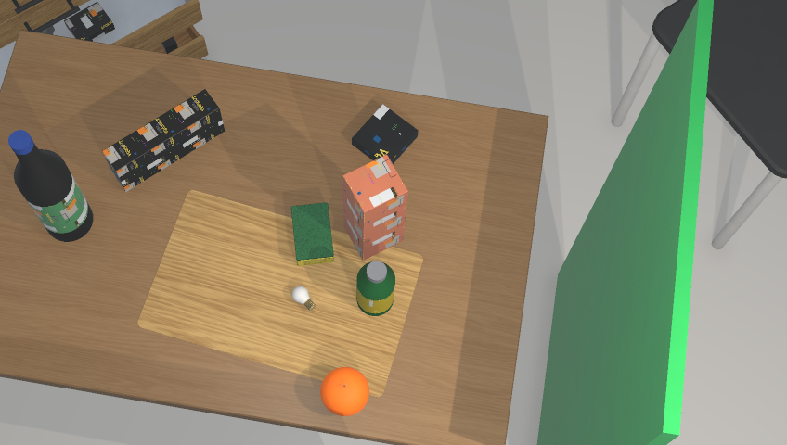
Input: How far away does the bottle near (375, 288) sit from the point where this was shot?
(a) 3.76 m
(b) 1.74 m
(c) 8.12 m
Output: b
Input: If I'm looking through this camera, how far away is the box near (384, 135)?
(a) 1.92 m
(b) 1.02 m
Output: a
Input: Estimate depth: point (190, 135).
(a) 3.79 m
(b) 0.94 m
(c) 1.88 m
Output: c
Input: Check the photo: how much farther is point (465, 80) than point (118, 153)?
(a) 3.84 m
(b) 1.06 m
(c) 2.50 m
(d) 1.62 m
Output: b
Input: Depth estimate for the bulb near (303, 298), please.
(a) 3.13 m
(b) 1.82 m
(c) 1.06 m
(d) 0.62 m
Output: b
